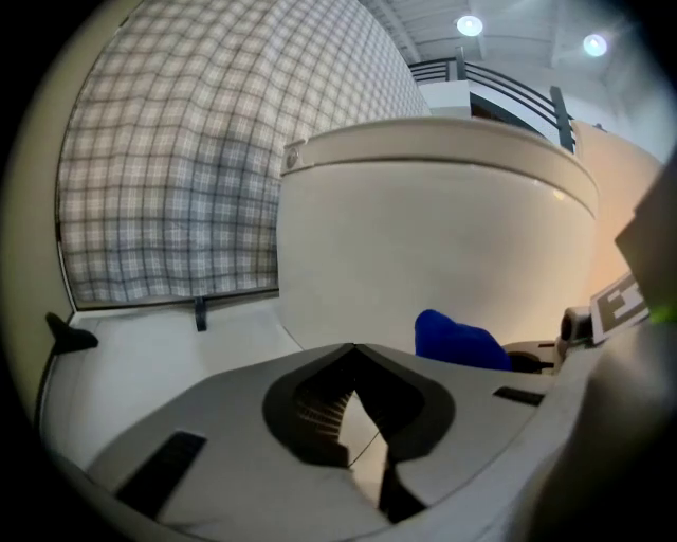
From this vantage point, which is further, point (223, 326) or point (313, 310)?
point (223, 326)

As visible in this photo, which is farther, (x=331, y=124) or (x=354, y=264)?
(x=331, y=124)

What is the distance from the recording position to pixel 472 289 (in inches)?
5.61

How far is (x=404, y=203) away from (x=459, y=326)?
14.5 cm

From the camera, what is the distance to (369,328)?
0.233m

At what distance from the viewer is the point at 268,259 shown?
0.518 meters

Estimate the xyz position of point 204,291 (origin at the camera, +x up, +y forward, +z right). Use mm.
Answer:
(-74, 371, -419)

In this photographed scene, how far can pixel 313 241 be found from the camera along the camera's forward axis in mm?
287

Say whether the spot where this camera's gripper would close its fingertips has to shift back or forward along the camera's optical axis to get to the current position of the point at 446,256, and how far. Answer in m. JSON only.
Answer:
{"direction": "forward", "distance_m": 0.045}

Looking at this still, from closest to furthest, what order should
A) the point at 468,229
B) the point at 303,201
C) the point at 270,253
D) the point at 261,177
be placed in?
1. the point at 468,229
2. the point at 303,201
3. the point at 261,177
4. the point at 270,253

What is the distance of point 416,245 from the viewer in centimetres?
17.5

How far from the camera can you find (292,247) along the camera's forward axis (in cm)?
33.5

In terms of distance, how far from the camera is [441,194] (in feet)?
0.485

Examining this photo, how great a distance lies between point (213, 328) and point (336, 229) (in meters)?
0.430

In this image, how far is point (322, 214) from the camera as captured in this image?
26.3 cm

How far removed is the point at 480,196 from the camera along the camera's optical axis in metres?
0.123

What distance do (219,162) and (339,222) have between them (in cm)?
41.8

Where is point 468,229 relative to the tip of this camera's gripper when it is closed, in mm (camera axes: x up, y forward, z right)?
(91, 28, 113)

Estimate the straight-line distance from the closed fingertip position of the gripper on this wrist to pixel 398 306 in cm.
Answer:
10.5

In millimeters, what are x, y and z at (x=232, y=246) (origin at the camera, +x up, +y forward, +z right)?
(63, 428, -358)

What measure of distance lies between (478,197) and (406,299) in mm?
139

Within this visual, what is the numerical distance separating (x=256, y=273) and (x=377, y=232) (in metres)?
0.467

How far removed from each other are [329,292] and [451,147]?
269 millimetres

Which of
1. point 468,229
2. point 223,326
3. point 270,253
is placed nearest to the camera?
point 468,229

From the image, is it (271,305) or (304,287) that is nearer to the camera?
(304,287)

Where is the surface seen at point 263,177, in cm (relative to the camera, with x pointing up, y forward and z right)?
(27.6, 42.3, -26.1)

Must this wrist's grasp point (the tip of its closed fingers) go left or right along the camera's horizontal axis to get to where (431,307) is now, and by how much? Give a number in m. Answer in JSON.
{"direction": "right", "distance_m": 0.089}
